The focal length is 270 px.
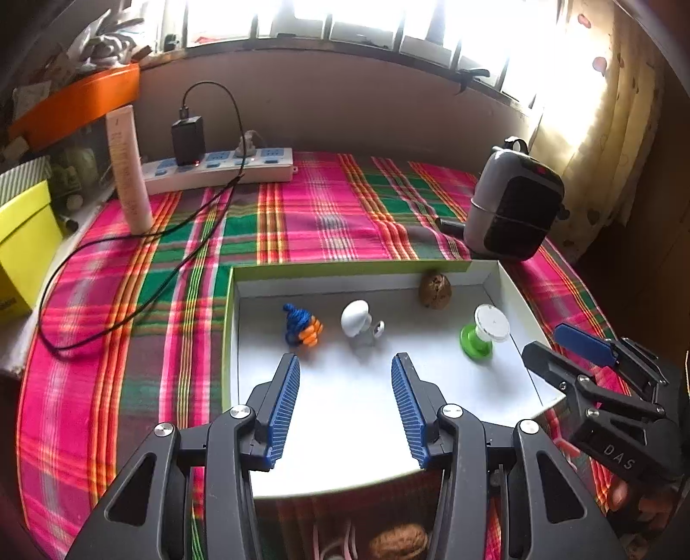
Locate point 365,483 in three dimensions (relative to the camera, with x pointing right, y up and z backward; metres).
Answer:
(0.009, -0.087, -0.099)

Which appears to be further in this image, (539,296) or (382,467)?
(539,296)

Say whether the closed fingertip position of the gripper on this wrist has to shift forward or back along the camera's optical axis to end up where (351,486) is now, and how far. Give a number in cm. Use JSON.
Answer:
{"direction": "back", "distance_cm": 3.4}

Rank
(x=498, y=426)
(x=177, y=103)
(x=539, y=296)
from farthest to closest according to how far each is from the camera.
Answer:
1. (x=177, y=103)
2. (x=539, y=296)
3. (x=498, y=426)

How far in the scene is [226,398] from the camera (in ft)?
0.396

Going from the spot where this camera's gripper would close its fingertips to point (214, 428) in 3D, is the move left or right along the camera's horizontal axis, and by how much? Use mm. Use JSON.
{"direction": "left", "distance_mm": 39}

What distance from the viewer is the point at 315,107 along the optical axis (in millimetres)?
414

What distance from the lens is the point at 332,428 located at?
0.483 ft

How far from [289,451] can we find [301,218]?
226mm

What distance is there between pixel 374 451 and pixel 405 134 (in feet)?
1.839

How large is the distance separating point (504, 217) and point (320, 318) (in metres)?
0.219

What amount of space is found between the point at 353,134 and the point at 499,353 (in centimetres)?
47.3

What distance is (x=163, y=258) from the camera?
213mm

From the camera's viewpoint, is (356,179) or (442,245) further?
(356,179)

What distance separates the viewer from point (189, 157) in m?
0.288

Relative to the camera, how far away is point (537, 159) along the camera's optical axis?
1.640 feet

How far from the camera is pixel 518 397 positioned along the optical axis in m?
0.174

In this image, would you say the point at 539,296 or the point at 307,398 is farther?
the point at 539,296

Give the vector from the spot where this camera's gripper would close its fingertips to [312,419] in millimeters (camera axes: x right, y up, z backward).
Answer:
(-20, -43, -19)

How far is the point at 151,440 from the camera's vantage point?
0.055 metres

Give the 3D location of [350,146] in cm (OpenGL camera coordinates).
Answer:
(1.1, 29.9, -48.4)

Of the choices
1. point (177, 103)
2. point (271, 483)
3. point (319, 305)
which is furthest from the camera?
point (177, 103)

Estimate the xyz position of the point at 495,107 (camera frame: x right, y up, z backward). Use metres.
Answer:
(0.358, 0.444, -0.443)

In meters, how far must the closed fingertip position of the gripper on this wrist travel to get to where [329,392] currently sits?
0.045

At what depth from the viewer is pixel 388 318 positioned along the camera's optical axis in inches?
8.16

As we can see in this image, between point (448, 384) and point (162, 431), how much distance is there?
17.9 cm
